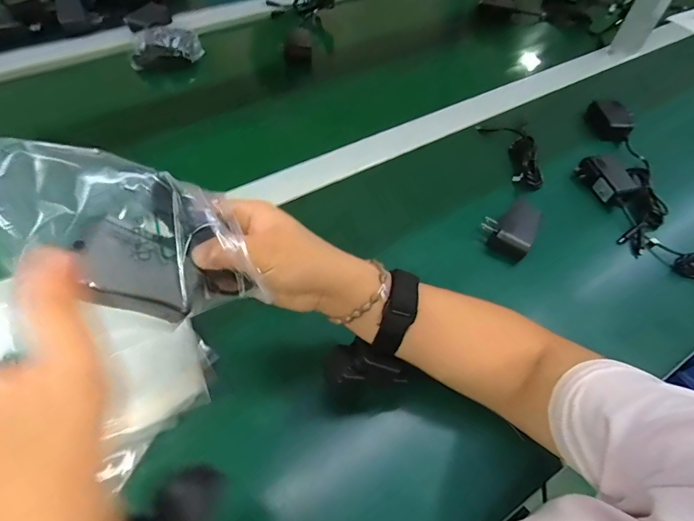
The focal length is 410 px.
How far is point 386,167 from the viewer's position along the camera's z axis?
2.060ft

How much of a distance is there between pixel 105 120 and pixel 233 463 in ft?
2.223

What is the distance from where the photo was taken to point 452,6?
1.022 m

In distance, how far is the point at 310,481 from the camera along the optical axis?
0.355 m

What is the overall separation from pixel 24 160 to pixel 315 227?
1.749 ft

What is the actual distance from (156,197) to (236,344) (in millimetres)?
198

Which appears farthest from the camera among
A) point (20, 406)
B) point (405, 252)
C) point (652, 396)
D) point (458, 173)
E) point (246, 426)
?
point (405, 252)

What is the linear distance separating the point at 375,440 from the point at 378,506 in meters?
0.051

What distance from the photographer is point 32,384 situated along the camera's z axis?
0.152 metres

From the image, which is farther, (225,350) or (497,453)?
(225,350)

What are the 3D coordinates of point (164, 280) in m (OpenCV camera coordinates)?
(-0.108, 0.012, 0.245)

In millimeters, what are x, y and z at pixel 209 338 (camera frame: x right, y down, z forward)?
(-135, 77, 405)

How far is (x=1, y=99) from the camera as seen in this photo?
0.667 meters

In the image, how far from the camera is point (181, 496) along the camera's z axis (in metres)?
0.202

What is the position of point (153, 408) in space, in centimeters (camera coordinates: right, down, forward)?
(-16.5, 12.7, 35.3)

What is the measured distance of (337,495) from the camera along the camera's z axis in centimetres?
35.0

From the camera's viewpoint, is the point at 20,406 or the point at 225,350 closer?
the point at 20,406

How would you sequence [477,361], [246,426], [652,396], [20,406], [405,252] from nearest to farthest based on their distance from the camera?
[20,406] → [652,396] → [477,361] → [246,426] → [405,252]

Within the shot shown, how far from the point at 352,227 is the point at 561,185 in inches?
12.87

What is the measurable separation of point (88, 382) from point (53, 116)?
28.66 inches

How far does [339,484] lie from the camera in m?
0.355

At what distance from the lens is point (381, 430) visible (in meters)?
0.369
